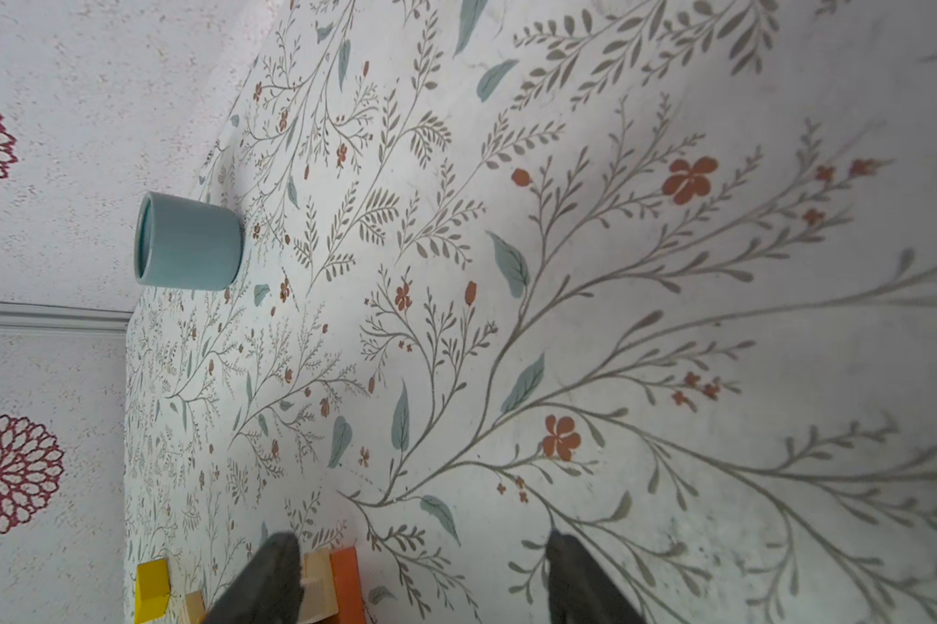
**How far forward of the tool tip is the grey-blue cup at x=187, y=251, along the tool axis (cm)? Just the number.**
29.8

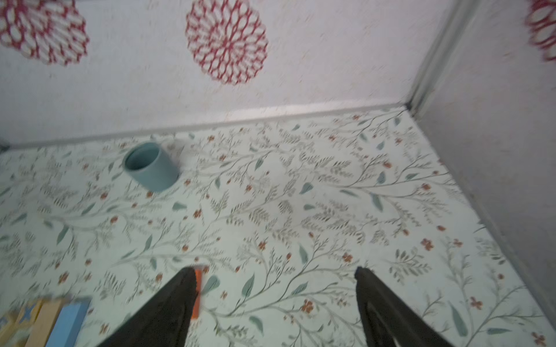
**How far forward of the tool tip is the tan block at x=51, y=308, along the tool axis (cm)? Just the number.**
11.5

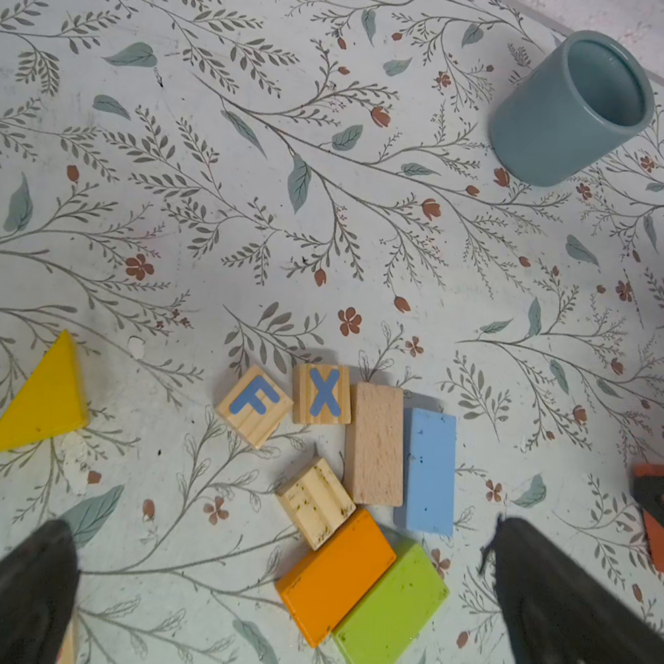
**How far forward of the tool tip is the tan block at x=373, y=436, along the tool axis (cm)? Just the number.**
12.4

